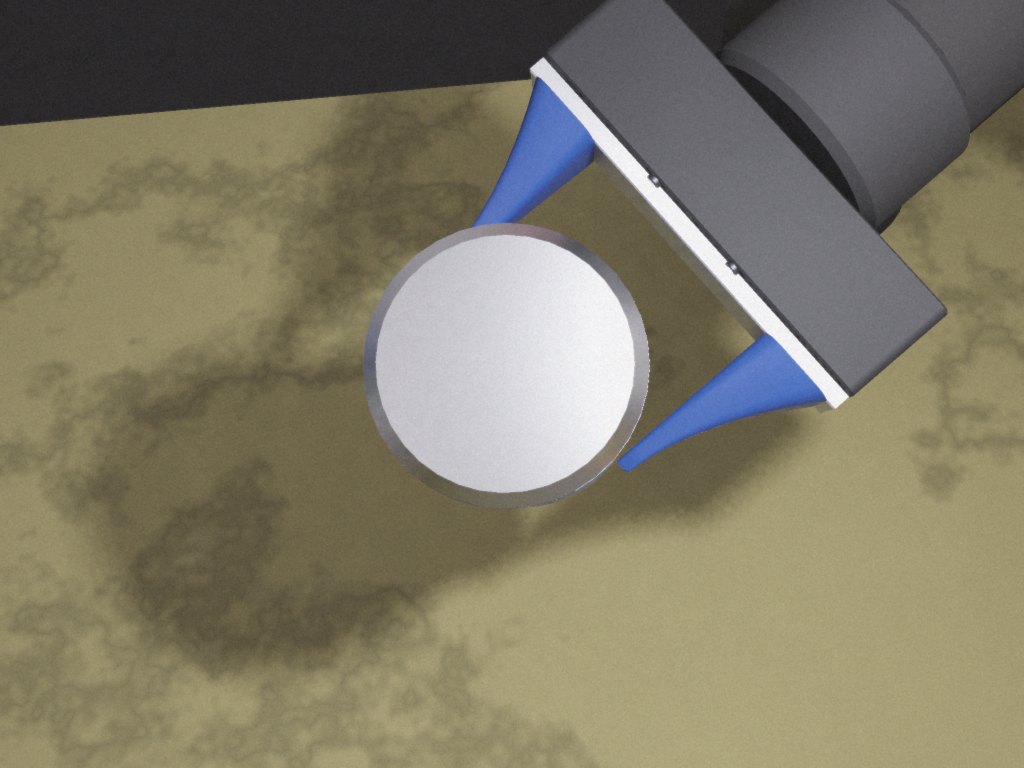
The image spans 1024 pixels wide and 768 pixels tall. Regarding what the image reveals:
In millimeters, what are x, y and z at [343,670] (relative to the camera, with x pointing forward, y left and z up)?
(577, 74, -125)

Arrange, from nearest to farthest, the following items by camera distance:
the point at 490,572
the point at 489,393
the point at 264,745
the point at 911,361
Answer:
the point at 489,393 → the point at 264,745 → the point at 490,572 → the point at 911,361

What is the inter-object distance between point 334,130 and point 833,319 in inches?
17.02

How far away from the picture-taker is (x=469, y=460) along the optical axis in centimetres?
33.4

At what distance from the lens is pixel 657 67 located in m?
0.38

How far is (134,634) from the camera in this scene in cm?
58.6

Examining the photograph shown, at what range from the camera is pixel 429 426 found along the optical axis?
13.20 inches

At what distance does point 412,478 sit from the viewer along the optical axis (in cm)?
62.6

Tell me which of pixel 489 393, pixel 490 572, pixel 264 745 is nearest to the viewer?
pixel 489 393

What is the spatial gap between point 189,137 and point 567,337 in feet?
1.53

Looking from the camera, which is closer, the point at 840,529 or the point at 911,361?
the point at 840,529

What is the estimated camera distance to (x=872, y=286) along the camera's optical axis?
373mm

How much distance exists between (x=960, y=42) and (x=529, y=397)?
156 millimetres

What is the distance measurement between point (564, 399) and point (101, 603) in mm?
340

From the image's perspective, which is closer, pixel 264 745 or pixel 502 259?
pixel 502 259

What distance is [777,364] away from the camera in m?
0.37

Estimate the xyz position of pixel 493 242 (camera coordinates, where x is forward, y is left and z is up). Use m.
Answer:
(0.339, 0.005, 0.036)

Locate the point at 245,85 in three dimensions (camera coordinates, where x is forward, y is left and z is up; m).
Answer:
(1.955, 0.395, 0.442)

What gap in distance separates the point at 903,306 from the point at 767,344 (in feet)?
0.13

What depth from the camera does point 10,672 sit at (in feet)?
1.89

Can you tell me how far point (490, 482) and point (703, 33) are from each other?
1.79 metres

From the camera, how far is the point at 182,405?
2.125ft
